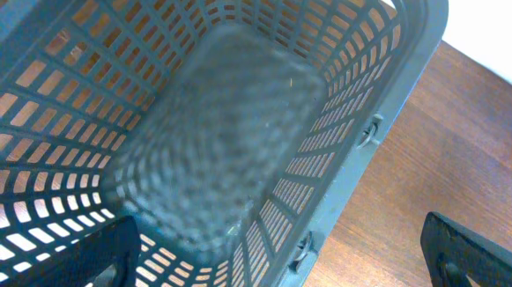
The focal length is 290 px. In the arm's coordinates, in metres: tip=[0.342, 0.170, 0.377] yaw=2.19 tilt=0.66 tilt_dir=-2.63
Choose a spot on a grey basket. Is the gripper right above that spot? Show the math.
Grey basket: pixel (104, 28)
Where the gripper would land: (263, 196)
Gap right in the image ≈ -0.172 m
Gap up in the image ≈ 0.174 m
Image right, in the arm's axes = (cos(yaw), sin(yaw)) = (cos(2.19), sin(2.19)) = (-0.580, 0.814)
Image up, in the arm's axes = (-sin(yaw), cos(yaw)) = (-0.814, -0.580)
Move = gap right · image right + gap up · image up = -0.172 · (-0.580, 0.814) + 0.174 · (-0.814, -0.580) = (-0.042, -0.241) m
New position = tip + move = (0.342, 0.170) + (-0.042, -0.241) = (0.300, -0.071) m
Length of the move = √((-0.042)² + (-0.241)²) = 0.245 m
Lined up (within 0.02 m)? 0.245 ≥ 0.02, so no
